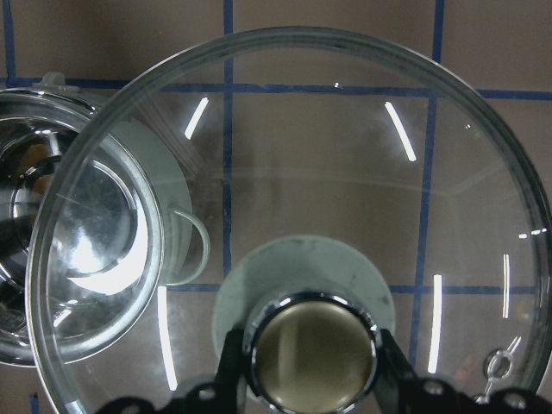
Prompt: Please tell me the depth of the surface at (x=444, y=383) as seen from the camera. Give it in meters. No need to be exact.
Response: Around 0.11 meters.

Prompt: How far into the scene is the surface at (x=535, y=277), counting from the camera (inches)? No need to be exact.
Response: Maybe 8 inches.

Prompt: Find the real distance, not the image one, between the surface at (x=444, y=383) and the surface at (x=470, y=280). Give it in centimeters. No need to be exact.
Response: Around 43 centimeters.

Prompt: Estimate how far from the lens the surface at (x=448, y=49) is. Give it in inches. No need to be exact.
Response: It's roughly 18 inches from the lens.

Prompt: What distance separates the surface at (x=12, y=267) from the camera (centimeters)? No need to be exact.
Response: Close to 42 centimeters.

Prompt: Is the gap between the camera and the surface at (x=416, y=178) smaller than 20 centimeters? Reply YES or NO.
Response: NO

